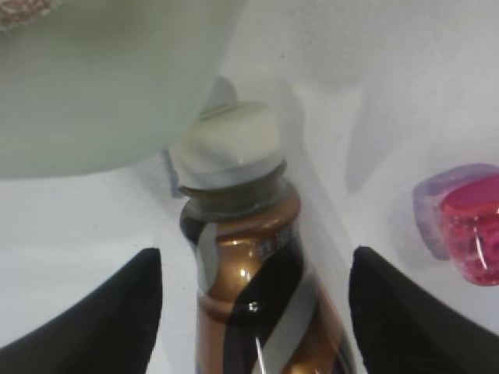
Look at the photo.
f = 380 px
the brown coffee bottle depth value (mm) = 110
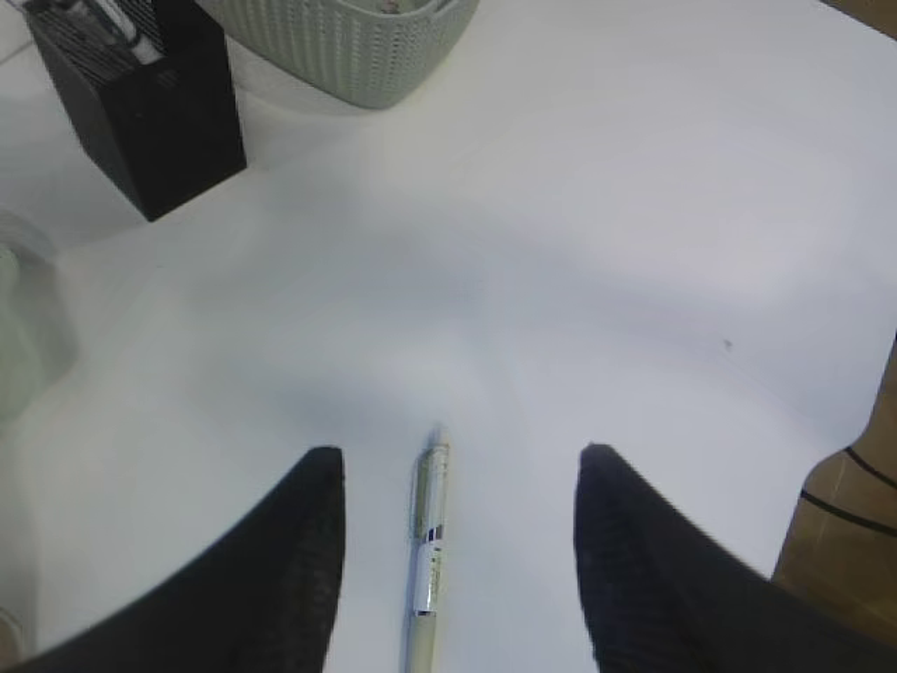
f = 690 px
the basket at 369,56 depth value (mm) = 432
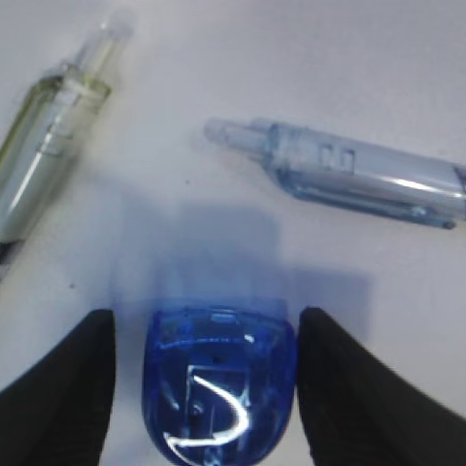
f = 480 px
the pen at 62,106 depth value (mm) = 104
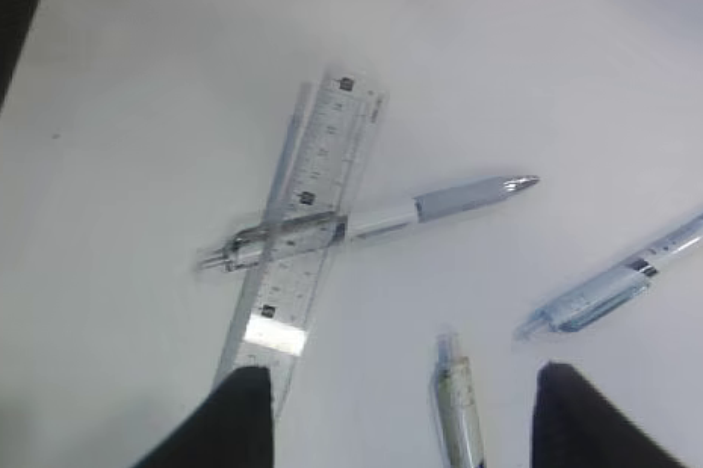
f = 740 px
the pen at 590,301 depth value (mm) = 319
